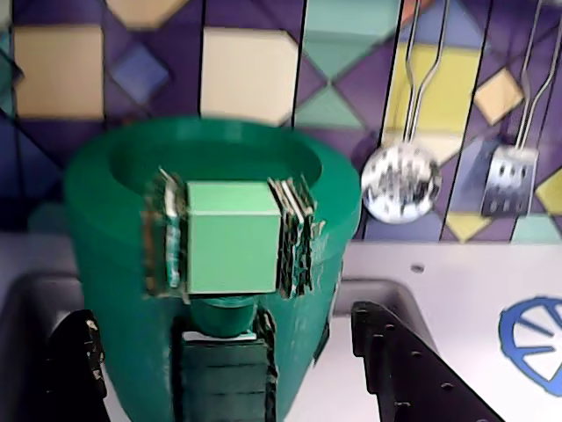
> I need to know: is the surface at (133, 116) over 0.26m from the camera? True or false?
true
